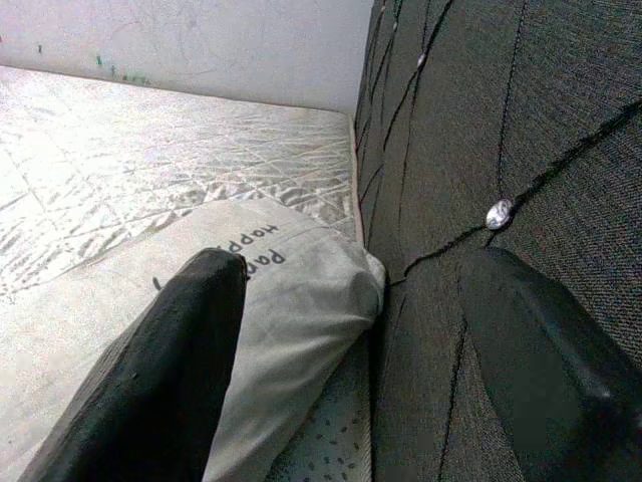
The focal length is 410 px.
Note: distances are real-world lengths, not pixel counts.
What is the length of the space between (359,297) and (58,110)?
1021mm

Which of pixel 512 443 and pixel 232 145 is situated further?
pixel 232 145

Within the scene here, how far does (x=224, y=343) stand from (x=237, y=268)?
0.73 inches

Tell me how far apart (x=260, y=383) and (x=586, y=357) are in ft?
1.029

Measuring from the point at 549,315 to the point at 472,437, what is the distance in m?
0.177

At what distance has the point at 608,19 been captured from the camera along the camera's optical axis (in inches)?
6.12

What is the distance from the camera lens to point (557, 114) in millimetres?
179

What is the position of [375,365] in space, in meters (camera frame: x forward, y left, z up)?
(0.480, -0.062, -0.150)

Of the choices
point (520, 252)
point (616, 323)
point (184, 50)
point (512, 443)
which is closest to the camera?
point (512, 443)

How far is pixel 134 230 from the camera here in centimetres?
71.0

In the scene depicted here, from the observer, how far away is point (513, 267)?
3.40 inches

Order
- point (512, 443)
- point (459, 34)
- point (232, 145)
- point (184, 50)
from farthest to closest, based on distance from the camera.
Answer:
point (184, 50)
point (232, 145)
point (459, 34)
point (512, 443)

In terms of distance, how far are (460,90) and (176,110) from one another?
1007 mm

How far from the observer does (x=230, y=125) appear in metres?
1.105

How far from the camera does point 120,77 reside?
1.281m

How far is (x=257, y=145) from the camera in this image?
3.372 feet

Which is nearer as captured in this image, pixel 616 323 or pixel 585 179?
pixel 616 323

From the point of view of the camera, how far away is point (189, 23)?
3.867 feet

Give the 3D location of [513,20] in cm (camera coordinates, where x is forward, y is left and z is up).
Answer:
(23.6, -11.0, 12.5)

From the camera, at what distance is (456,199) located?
0.936 feet

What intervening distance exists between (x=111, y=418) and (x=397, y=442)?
1.117 feet

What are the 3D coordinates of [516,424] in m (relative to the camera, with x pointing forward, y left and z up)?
(0.078, -0.037, -0.036)
